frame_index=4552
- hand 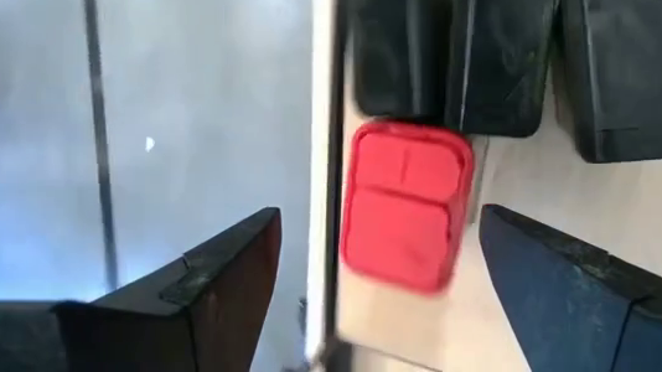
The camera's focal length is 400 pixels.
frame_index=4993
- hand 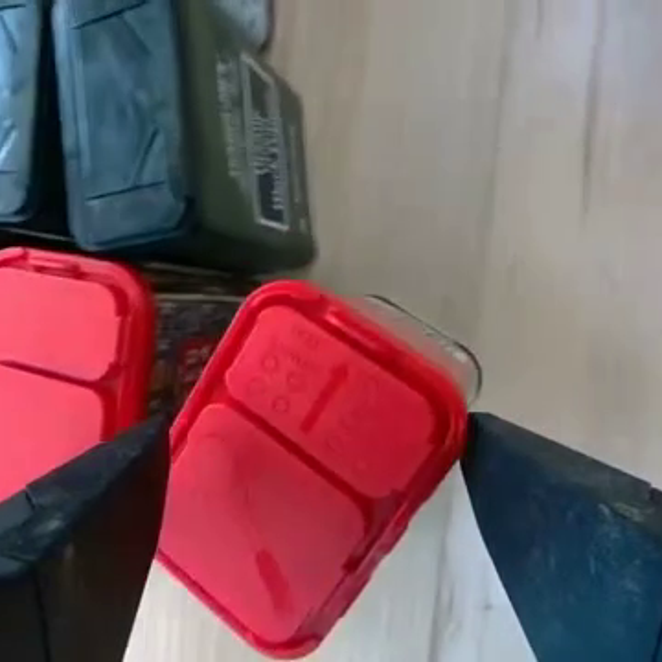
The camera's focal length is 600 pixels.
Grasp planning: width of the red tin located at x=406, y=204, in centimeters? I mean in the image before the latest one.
4.4
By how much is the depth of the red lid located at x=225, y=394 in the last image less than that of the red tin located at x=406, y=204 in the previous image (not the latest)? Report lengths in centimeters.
3.8
